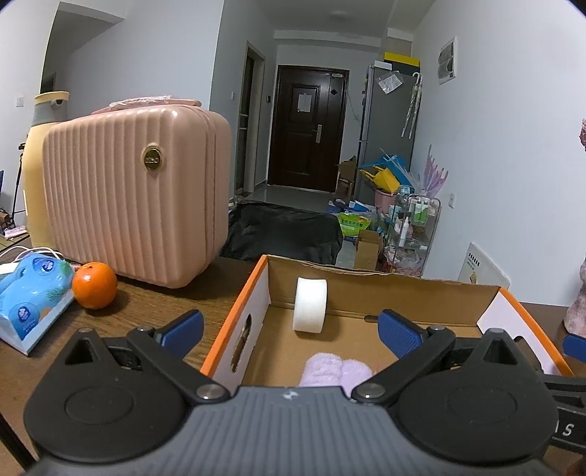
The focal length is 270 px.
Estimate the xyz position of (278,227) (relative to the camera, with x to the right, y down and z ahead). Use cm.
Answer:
(-5.7, -7.4, 115.4)

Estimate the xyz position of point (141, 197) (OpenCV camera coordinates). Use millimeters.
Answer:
(-176, -55, 286)

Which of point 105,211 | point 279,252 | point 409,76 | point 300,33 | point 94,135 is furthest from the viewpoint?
point 300,33

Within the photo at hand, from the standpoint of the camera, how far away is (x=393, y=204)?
2.17 metres

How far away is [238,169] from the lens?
11.789 ft

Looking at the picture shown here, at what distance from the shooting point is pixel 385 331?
0.13 m

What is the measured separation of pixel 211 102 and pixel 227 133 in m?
2.38

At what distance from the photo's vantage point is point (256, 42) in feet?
9.53

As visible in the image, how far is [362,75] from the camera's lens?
12.323ft

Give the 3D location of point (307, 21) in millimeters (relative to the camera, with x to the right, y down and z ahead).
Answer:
(227, -3291, 3052)

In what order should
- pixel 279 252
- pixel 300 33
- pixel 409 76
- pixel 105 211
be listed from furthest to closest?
pixel 300 33 > pixel 409 76 > pixel 279 252 > pixel 105 211

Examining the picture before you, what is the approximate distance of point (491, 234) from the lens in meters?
1.02

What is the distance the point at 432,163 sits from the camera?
1934 millimetres

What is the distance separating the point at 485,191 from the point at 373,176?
1.39 m

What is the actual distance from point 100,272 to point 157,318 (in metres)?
0.09

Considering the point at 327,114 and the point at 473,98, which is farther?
the point at 327,114

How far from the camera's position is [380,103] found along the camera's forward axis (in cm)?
242.2

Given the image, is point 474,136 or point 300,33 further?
point 300,33

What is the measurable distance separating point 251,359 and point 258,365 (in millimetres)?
10

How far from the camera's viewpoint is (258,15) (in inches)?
106.13

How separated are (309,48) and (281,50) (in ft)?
1.60

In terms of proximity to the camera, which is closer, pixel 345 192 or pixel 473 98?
pixel 473 98

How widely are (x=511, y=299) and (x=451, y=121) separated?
5.878 ft
